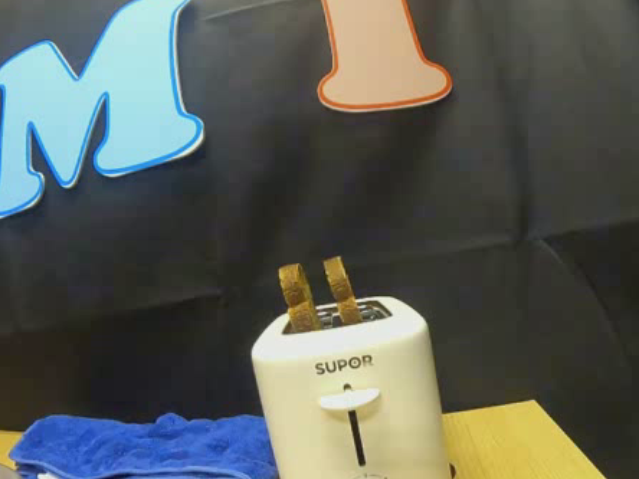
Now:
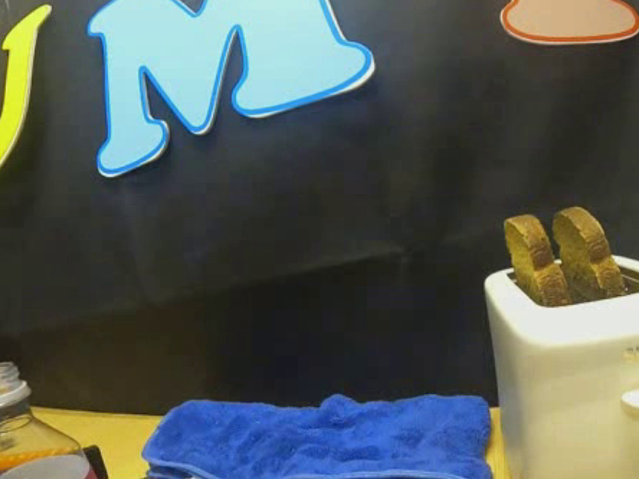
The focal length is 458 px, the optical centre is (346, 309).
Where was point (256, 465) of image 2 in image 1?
[95, 464]
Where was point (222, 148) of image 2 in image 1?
[85, 200]
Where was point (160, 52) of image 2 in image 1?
[45, 110]
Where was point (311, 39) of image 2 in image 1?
[158, 110]
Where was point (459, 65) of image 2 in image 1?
[282, 129]
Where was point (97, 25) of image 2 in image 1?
[1, 76]
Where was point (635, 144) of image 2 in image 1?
[428, 198]
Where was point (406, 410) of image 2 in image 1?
[223, 426]
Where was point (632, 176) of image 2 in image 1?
[422, 226]
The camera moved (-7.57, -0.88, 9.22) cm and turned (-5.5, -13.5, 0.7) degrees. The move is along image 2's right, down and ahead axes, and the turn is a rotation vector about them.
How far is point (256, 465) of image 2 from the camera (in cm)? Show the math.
Same point in image 1: (95, 464)
Lens distortion: too large to triangulate
Depth by eye ≈ 36.5 cm
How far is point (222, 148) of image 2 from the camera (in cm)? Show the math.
Same point in image 1: (85, 200)
Lens distortion: too large to triangulate
Depth by eye ≈ 43.9 cm
